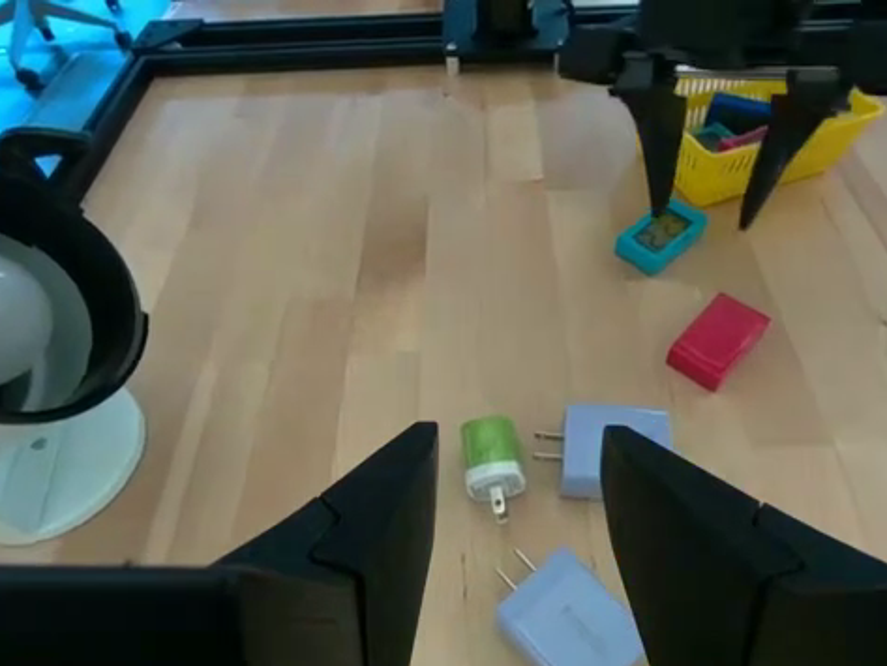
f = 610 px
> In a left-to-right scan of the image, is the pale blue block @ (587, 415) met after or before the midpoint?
after
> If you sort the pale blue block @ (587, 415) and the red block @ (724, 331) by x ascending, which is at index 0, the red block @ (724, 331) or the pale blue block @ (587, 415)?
the pale blue block
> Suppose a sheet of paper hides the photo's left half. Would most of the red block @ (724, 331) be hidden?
no
